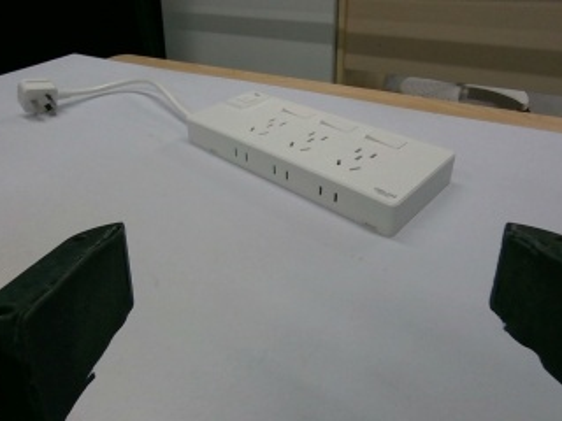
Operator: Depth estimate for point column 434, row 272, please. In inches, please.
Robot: 8.3 in.
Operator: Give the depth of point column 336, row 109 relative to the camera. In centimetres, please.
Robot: 40.5 cm.
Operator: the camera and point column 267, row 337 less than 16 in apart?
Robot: Yes.
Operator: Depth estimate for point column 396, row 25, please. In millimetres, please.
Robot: 1337 mm.
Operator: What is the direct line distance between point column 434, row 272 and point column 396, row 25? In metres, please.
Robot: 1.354 m.
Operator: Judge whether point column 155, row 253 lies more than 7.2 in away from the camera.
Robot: Yes.
